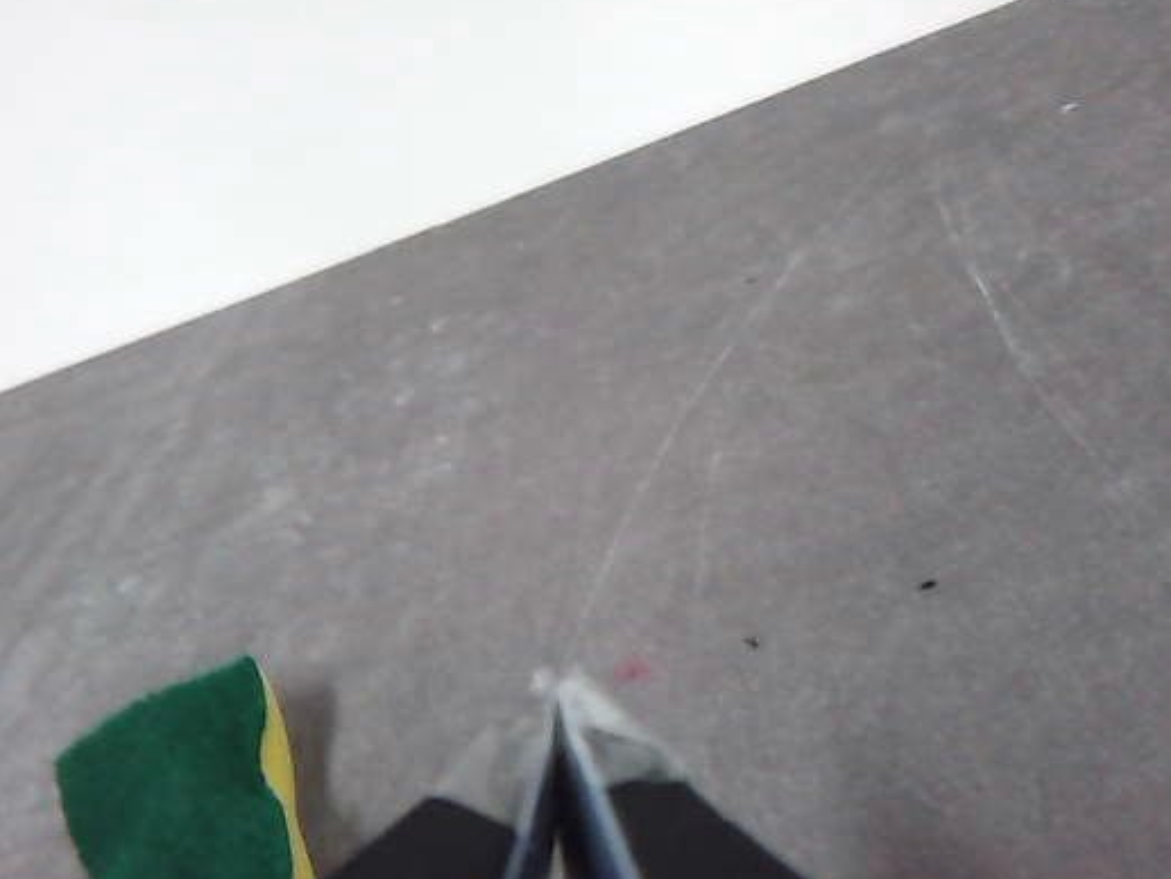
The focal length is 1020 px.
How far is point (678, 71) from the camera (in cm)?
68.4
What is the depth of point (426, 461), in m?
0.459
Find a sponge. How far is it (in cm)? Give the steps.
Pixel: (182, 787)
Opposite edges: (66, 820), (294, 772)
Apparent size = sqrt((294 - 66)^2 + (820 - 772)^2) = 233 px
True size: about 6.5 cm
Depth = focal length * true size / apparent size = 1020 * 6.5 / 233 = 28.5 cm
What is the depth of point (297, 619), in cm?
39.2
